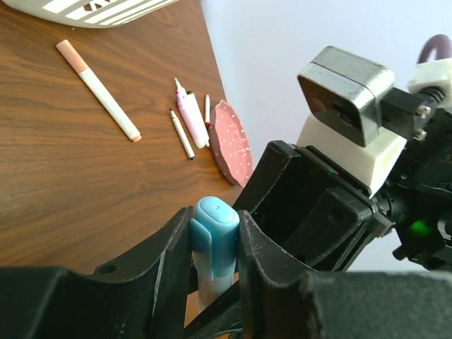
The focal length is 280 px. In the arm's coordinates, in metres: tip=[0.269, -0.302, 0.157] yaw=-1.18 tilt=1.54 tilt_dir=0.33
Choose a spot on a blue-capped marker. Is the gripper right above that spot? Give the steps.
Blue-capped marker: at (214, 226)
Where the gripper would land: (40, 262)
Gap right in the image ≈ -0.017 m (as if seen from straight overhead; perspective puts the point's pixel right of the landing spot)
Gap up in the image ≈ -0.016 m (as if seen from straight overhead; perspective puts the point's pixel above the landing spot)
Image right, in the arm's axes = (cos(yaw), sin(yaw)) = (cos(-1.18), sin(-1.18)) = (0.381, -0.925)
Image up, in the arm's axes = (-sin(yaw), cos(yaw)) = (0.925, 0.381)
Move = gap right × image right + gap up × image up = -0.017 × (0.381, -0.925) + (-0.016) × (0.925, 0.381) = (-0.021, 0.010) m
Goal = tip + move = (0.269, -0.302) + (-0.021, 0.010) = (0.248, -0.292) m
Distance to move = √((-0.021)² + 0.010²) = 0.023 m
Lined up (within 0.02 m)? 0.023 ≥ 0.02, so no
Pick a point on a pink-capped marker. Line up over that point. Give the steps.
Pink-capped marker: at (65, 47)
Where the gripper would land: (40, 262)
Gap right in the image ≈ -0.068 m (as if seen from straight overhead; perspective puts the point's pixel right of the landing spot)
Gap up in the image ≈ 0.185 m
Image right, in the arm's axes = (cos(yaw), sin(yaw)) = (cos(-1.18), sin(-1.18)) = (0.381, -0.925)
Image up, in the arm's axes = (-sin(yaw), cos(yaw)) = (0.925, 0.381)
Move = gap right × image right + gap up × image up = -0.068 × (0.381, -0.925) + 0.185 × (0.925, 0.381) = (0.145, 0.133) m
Goal = tip + move = (0.269, -0.302) + (0.145, 0.133) = (0.414, -0.169) m
Distance to move = √(0.145² + 0.133²) = 0.197 m
Lined up before the move (within 0.02 m)? 0.197 ≥ 0.02, so no
